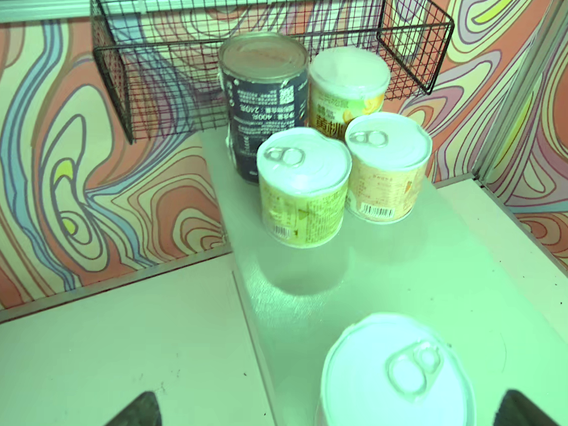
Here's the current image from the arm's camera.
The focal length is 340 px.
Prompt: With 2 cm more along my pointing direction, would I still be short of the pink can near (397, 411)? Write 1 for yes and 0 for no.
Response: 1

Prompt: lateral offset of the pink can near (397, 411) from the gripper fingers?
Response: right 3.5 cm

